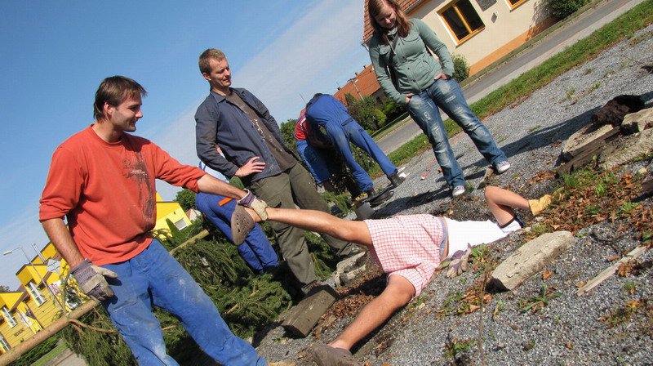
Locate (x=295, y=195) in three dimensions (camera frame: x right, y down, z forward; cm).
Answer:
(-33, 14, 556)

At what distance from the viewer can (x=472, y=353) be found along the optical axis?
270 cm

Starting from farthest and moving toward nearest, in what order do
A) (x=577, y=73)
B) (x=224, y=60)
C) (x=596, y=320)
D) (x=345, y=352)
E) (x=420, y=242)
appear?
(x=577, y=73) > (x=224, y=60) > (x=420, y=242) > (x=345, y=352) > (x=596, y=320)

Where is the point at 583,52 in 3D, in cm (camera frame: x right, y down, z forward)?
(548, -278, 1112)

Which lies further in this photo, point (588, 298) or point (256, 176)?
point (256, 176)

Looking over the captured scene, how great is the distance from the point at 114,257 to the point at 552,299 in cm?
263

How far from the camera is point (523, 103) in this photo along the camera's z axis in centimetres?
984

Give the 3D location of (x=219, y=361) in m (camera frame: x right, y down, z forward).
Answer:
(-0.75, 1.24, 3.63)

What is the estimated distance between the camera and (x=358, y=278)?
5.23 m

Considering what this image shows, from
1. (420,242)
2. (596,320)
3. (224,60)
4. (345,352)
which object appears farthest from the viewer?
(224,60)

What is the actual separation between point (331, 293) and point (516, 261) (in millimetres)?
2114

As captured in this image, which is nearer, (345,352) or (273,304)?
(345,352)

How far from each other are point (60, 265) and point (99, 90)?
3.21 metres

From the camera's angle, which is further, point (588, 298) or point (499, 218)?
point (499, 218)

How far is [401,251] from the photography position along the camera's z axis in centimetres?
379

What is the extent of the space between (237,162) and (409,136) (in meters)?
13.0

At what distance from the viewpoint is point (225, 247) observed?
612 centimetres

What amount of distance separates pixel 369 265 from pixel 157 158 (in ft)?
8.07

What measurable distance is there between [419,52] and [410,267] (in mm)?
2721

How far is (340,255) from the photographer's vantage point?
19.5 feet

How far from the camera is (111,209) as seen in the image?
341cm

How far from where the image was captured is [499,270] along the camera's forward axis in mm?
3209

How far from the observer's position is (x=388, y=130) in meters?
25.1
